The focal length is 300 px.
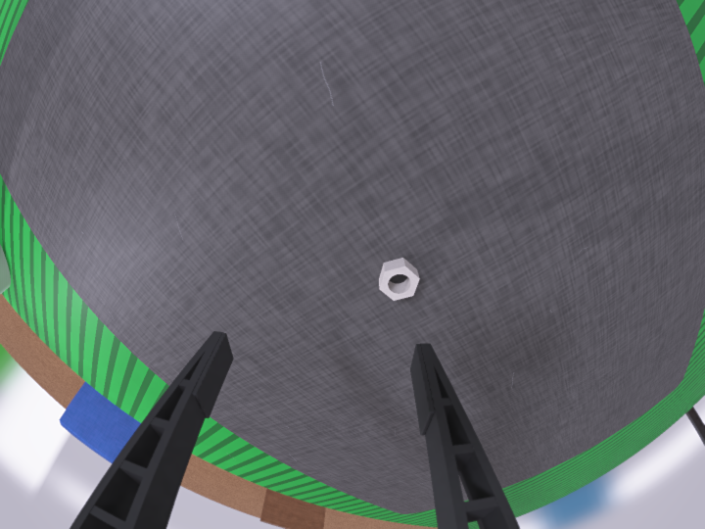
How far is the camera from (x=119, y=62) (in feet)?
0.30

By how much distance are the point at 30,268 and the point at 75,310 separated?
68 millimetres

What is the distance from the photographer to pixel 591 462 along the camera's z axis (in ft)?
0.96

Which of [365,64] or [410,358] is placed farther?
[410,358]

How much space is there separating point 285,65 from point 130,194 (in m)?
0.10

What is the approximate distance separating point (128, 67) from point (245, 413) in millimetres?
240

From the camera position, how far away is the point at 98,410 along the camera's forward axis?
0.76 m

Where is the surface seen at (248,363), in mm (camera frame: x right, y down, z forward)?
(-66, 63, 175)

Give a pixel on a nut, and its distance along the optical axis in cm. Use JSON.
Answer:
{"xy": [399, 287], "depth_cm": 13.8}

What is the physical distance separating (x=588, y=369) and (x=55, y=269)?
42.6 centimetres

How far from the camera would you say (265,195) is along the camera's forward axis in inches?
4.86

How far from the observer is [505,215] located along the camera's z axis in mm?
122

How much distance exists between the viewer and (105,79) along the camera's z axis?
0.307 ft

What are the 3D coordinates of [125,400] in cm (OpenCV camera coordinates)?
(-23.8, 14.2, 23.1)

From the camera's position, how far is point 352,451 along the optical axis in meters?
0.23

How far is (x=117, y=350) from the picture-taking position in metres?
0.19
